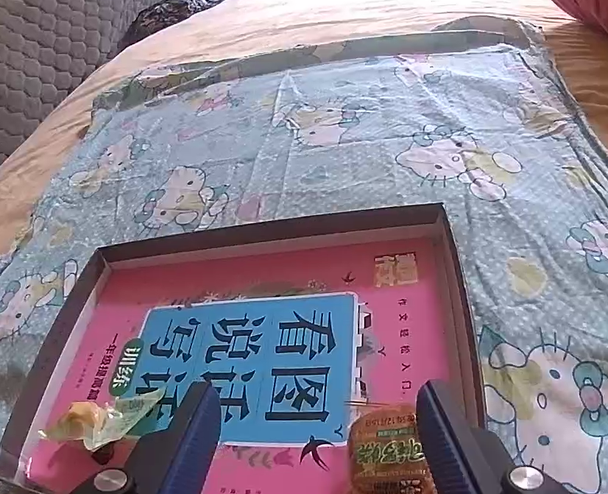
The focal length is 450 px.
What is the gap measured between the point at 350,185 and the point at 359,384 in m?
0.205

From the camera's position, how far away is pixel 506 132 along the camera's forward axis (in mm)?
426

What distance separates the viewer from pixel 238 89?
0.620m

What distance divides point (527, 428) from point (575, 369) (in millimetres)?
55

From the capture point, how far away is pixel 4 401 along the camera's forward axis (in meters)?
0.313

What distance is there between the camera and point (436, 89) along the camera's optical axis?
0.507m

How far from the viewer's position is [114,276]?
389 mm

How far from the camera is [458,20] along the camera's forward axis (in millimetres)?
602

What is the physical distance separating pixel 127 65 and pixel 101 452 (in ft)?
2.741

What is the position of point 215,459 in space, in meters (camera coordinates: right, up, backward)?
(-0.053, -0.123, -0.241)

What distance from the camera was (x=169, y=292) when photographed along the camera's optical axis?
1.176 feet

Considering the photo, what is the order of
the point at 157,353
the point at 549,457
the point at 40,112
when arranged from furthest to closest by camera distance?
1. the point at 40,112
2. the point at 157,353
3. the point at 549,457

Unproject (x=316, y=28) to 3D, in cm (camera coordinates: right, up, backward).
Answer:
(2.0, 39.6, -75.2)

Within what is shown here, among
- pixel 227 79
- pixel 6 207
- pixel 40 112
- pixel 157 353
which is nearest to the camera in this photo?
pixel 157 353

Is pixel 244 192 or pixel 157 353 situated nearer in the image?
pixel 157 353

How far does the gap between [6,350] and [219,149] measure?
0.317 metres

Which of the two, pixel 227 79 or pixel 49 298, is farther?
pixel 227 79

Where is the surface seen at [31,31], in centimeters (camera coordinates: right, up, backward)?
(-61.8, 49.6, -80.5)

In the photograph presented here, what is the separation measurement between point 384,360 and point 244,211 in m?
0.211

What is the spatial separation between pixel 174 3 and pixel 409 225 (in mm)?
1109

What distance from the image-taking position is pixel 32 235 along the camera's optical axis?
1.582 ft

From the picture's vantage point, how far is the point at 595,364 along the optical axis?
23.2 cm

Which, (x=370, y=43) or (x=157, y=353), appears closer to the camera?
(x=157, y=353)
